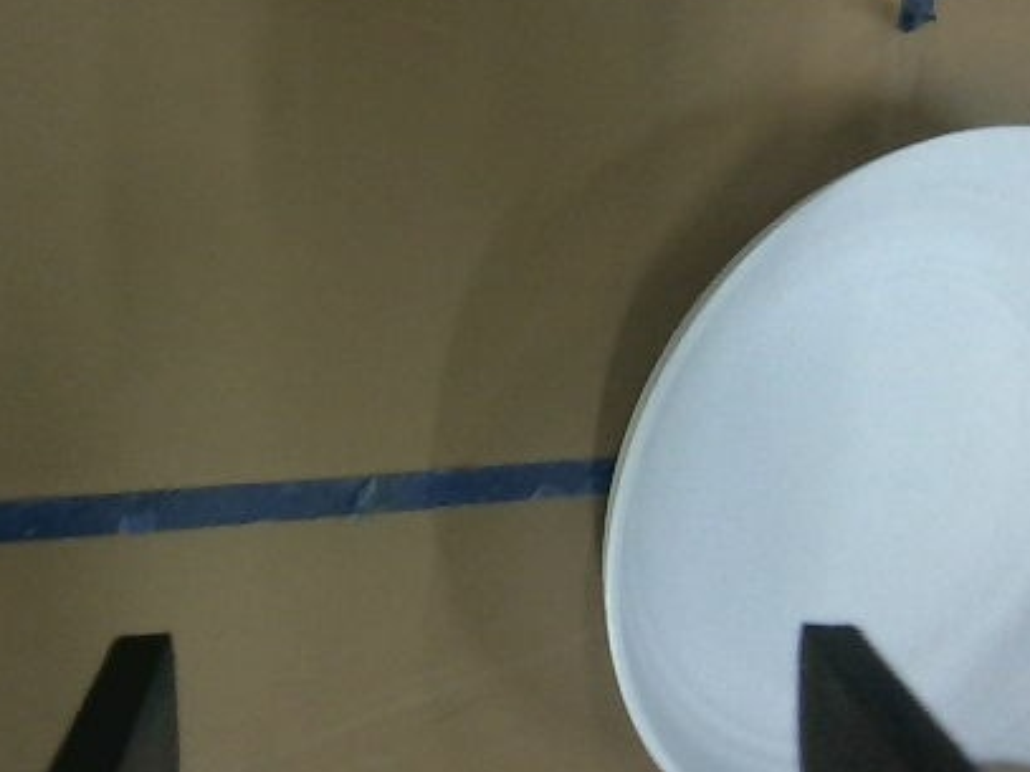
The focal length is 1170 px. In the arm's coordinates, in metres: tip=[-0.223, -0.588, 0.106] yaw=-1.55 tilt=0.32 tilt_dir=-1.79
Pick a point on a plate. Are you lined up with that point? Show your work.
Plate: at (914, 423)
Going straight down, the gripper lands at: (292, 418)
Error right in the image ≈ 0.173 m
Error up in the image ≈ -0.024 m
Image right, in the arm's axes = (cos(yaw), sin(yaw)) = (cos(-1.55), sin(-1.55)) = (0.021, -1.000)
Image up, in the arm's axes = (-sin(yaw), cos(yaw)) = (1.000, 0.021)
Move = error right * image right + error up * image up = 0.173 * (0.021, -1.000) + (-0.024) * (1.000, 0.021) = (-0.020, -0.174) m
Goal = tip + move = (-0.223, -0.588) + (-0.020, -0.174) = (-0.243, -0.762) m
Distance to move = sqrt((-0.020)^2 + (-0.174)^2) = 0.175 m
Lined up (within 0.02 m)? 0.175 >= 0.02, so no
